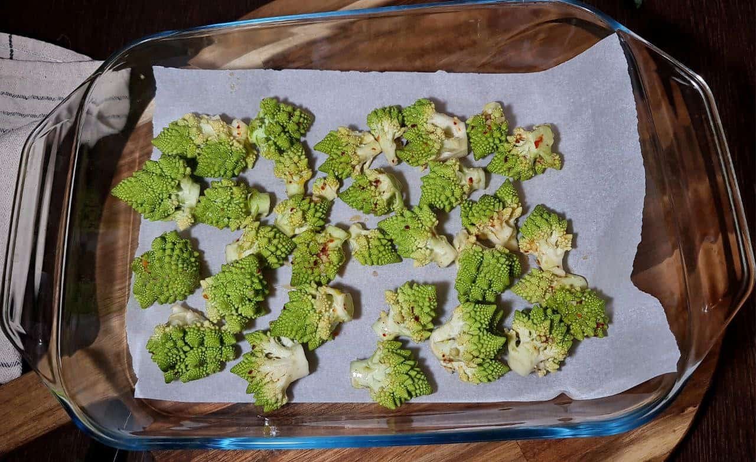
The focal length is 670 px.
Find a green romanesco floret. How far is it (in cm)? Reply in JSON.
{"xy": [162, 191], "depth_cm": 37.5}
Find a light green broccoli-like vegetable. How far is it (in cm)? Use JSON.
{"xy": [189, 346], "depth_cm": 36.7}
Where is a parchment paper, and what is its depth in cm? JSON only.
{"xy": [569, 190], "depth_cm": 39.1}
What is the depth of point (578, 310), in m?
0.365
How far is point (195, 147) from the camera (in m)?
0.384
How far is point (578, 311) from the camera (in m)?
0.365
